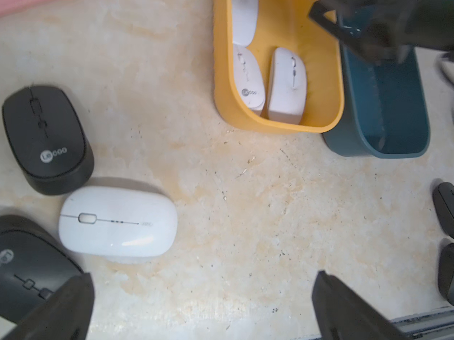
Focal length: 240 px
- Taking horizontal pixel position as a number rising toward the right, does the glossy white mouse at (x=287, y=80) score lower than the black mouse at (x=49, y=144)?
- No
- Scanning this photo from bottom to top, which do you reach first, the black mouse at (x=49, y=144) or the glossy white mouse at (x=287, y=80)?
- The black mouse
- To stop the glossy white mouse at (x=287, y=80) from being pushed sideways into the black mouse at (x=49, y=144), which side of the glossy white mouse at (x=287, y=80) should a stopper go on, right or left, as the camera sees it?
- Left
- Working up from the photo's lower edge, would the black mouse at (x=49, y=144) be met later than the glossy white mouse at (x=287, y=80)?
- No
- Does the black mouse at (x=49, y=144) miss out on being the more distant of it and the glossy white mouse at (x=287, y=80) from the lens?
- Yes
